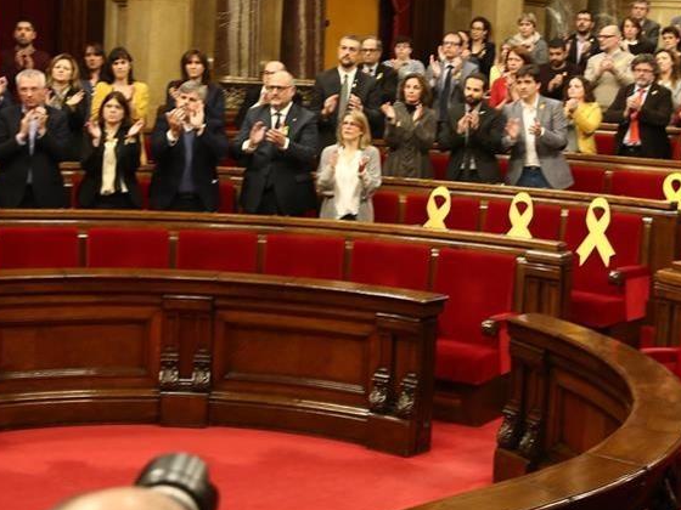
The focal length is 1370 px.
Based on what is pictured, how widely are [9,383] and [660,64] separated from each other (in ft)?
17.0

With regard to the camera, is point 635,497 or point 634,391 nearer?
point 635,497

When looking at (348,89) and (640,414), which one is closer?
(640,414)

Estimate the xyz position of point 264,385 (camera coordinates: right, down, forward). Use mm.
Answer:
(-322, 556, 5870)

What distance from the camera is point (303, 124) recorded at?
721 cm

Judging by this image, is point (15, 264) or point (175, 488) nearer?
point (175, 488)

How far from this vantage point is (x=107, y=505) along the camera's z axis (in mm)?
1031

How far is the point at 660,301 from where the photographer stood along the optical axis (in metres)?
5.73

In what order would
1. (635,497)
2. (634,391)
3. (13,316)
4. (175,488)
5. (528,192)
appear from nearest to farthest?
(175,488)
(635,497)
(634,391)
(13,316)
(528,192)

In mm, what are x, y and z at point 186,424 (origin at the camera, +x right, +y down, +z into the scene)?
(-651, 719, 5865)

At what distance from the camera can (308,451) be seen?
18.4ft

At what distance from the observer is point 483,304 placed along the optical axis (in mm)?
6264

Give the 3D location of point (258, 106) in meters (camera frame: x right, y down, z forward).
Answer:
(-0.44, -0.80, 7.33)

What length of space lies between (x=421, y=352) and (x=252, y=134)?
2040 mm

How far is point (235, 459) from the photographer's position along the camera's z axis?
542 cm

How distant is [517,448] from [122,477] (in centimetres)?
146

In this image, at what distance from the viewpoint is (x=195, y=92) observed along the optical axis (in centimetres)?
730

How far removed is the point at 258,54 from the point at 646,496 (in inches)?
292

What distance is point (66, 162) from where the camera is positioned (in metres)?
7.70

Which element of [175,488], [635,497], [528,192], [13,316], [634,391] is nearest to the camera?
[175,488]

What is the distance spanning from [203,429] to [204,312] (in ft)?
1.62

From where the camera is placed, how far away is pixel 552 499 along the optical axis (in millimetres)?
2816

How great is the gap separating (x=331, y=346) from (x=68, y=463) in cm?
119
